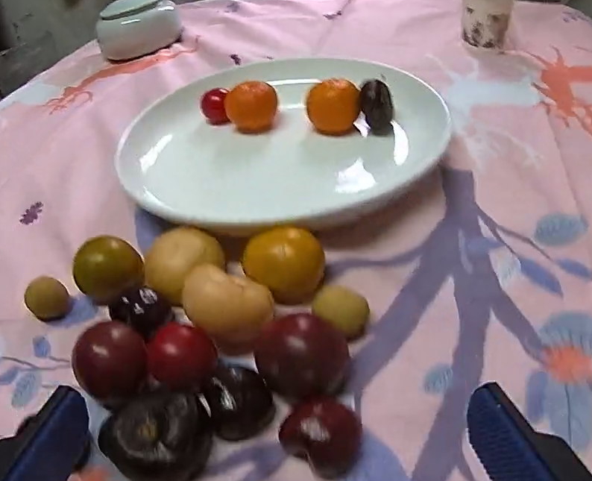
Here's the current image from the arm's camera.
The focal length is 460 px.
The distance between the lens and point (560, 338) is 19.9 centimeters.
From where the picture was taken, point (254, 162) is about 34.8 centimeters away.
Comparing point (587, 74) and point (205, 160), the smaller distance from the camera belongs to point (205, 160).
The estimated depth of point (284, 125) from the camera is 38.6 centimeters.
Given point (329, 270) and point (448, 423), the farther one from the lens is point (329, 270).
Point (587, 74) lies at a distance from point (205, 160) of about 42.3 centimeters.
